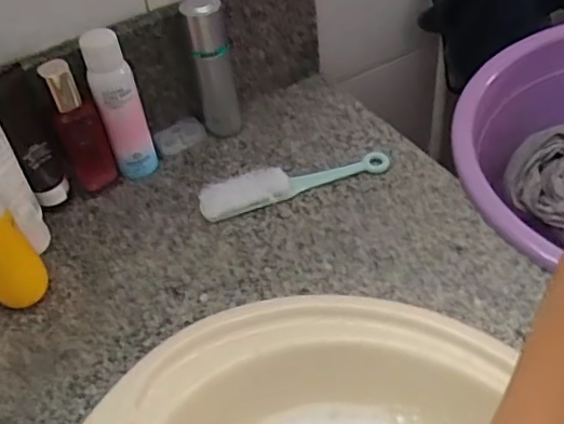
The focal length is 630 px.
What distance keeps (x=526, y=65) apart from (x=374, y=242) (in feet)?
1.105

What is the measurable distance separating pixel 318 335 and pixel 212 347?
91mm

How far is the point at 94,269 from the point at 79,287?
0.022 meters

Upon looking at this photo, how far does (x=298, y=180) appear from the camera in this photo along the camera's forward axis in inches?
26.42

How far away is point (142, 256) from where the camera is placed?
0.631m

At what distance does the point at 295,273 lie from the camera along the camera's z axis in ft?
1.976

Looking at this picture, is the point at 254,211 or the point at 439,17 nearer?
the point at 254,211

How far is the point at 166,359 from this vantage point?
21.02 inches

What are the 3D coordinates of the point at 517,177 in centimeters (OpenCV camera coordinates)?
(29.2, -4.2, 77.2)

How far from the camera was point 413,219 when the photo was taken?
0.627 m

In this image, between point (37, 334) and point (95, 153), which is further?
point (95, 153)

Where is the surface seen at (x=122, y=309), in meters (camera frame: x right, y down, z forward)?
(-0.148, 0.091, 0.589)

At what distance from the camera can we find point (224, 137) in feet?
2.417

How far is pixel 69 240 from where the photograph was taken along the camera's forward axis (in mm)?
658

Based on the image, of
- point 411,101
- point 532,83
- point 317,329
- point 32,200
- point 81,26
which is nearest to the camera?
point 317,329

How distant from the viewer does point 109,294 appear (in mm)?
602

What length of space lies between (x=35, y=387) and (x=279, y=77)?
453 millimetres

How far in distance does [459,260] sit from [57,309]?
38.2 centimetres

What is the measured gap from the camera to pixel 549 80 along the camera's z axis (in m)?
0.780

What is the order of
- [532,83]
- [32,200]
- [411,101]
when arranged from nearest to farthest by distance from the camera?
[32,200] → [532,83] → [411,101]

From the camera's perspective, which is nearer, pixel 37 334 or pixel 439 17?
pixel 37 334

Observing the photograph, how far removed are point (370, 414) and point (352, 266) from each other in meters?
0.133

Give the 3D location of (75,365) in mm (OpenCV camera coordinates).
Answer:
(-180, 133, 554)
